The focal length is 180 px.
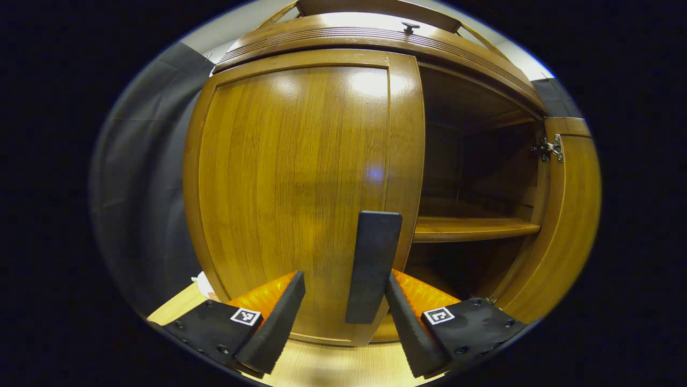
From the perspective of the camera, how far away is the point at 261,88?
13.2cm

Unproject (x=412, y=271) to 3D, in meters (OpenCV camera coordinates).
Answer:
(0.220, 0.274, 0.471)

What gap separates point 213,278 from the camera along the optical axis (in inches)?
7.29

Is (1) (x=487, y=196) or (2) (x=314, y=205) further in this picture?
(1) (x=487, y=196)

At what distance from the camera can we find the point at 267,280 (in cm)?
18.0

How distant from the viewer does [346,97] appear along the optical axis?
0.135 metres

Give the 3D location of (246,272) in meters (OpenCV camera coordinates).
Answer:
(-0.129, 0.114, 0.180)

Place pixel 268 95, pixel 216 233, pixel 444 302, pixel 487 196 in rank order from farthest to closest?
pixel 487 196
pixel 216 233
pixel 268 95
pixel 444 302

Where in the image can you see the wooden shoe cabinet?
(375, 38)

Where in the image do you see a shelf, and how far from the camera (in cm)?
(472,228), 15.8 cm

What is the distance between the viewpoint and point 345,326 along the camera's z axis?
0.189 metres

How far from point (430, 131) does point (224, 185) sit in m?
0.509

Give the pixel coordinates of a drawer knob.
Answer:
(411,26)

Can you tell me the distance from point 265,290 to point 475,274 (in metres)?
0.466

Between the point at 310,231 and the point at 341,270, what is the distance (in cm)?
5.9

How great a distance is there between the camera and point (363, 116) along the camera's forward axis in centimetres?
13.9

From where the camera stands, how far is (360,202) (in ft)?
0.507

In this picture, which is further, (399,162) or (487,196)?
(487,196)

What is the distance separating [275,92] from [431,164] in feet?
1.463

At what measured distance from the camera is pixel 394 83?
0.126 meters
